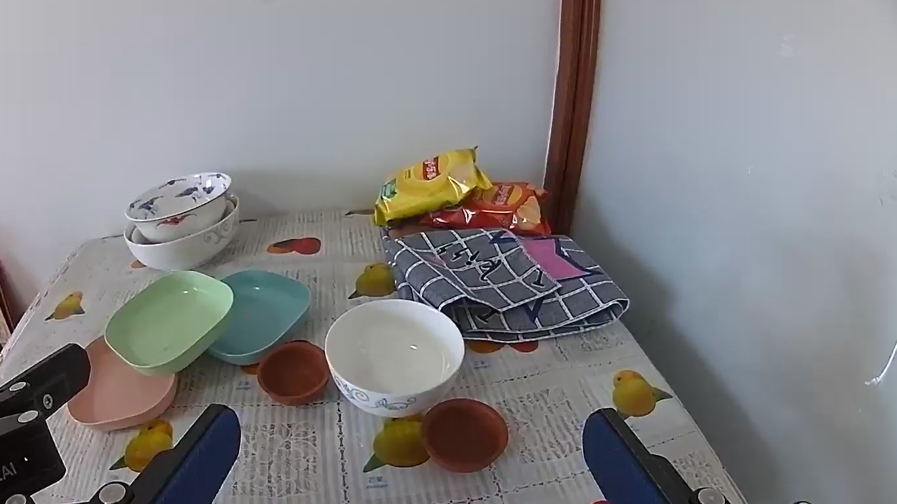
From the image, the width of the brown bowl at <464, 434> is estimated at 7.0 cm.
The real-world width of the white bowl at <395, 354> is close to 12.0 cm.
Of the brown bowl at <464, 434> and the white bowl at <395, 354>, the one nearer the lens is the brown bowl.
